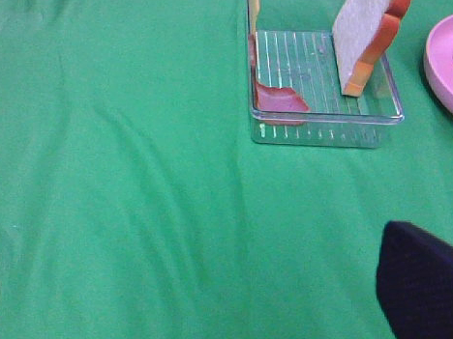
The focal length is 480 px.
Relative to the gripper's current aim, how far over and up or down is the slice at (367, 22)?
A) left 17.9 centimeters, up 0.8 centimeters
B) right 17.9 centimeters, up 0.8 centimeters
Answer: B
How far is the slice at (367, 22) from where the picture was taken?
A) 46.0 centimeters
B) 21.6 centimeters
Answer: A
